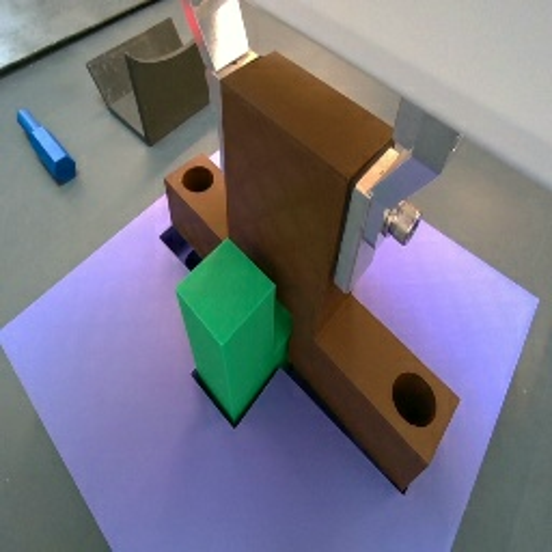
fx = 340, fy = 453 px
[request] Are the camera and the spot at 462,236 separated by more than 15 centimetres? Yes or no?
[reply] Yes.
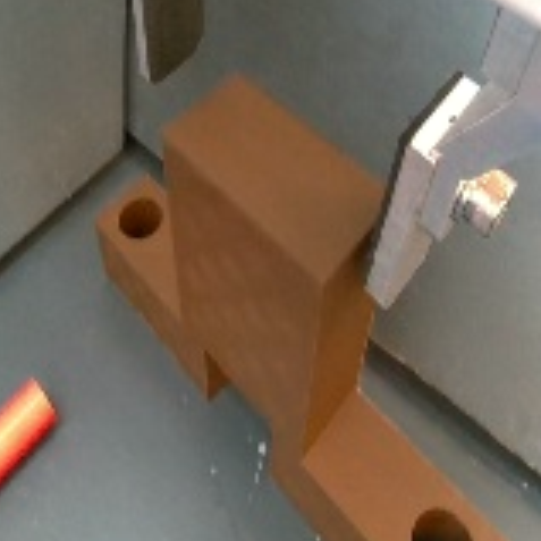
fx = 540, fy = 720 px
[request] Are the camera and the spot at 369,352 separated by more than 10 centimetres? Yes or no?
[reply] Yes.
